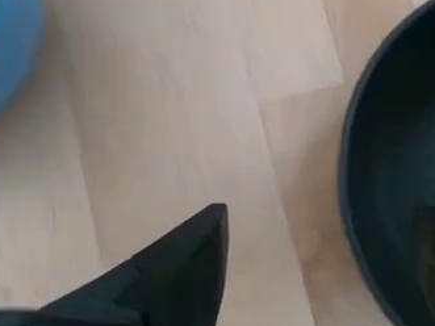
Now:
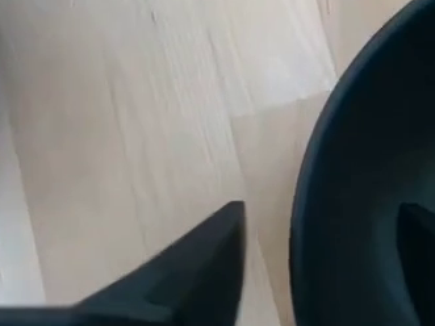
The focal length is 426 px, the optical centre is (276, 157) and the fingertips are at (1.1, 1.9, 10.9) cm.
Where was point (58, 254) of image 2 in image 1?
[111, 225]
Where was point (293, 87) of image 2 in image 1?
[308, 78]
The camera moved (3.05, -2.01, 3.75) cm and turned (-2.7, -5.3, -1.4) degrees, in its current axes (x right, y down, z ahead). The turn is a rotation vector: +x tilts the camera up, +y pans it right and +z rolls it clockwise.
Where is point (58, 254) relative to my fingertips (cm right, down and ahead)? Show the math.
Same point in image 1: (111, 225)
Lens distortion: small
Without the rotation = (111, 225) rotated by (2.7, 5.3, 1.4) degrees = (154, 199)
Shift in x = 154 - 58 = 96 px
Pixels from centre = 154 - 276 = -122 px
Depth = (focal length · move right - pixels from centre · move ahead) / shift = (426 · 3.05 - (-122) · 3.75) / 96 = (1299.3 - (-457.5)) / 96 = 1756.8 / 96 = 18.3 cm
Right of the camera = (x - centre x) · depth / focal length = (58 - 276) · 18.3 / 426 = -9.4 cm
Down from the camera = (y - centre y) · depth / focal length = (254 - 157) · 18.3 / 426 = 4.2 cm
From the fingertips = (right, down, depth) - fingertips = (-9.4, 4.2, 18.3) - (1.1, 1.9, 10.9) = (-10.5, 2.3, 7.4) cm
Between the fingers? no
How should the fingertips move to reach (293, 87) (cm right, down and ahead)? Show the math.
Same point in image 1: (308, 78)
Lens distortion: small
Without the rotation = (308, 78) rotated by (2.7, 5.3, 1.4) degrees = (351, 57)
Shift in x = 351 - 293 = 58 px
Pixels from centre = 351 - 276 = 75 px
Depth = (focal length · move right - pixels from centre · move ahead) / shift = (426 · 3.05 - 75 · 3.75) / 58 = (1299.3 - 281.25) / 58 = 1018.05 / 58 = 17.6 cm
Right of the camera = (x - centre x) · depth / focal length = (293 - 276) · 17.6 / 426 = 0.7 cm
Down from the camera = (y - centre y) · depth / focal length = (87 - 157) · 17.6 / 426 = -2.9 cm
From the fingertips = (right, down, depth) - fingertips = (0.7, -2.9, 17.6) - (1.1, 1.9, 10.9) = (-0.4, -4.8, 6.7) cm
Between the fingers? no
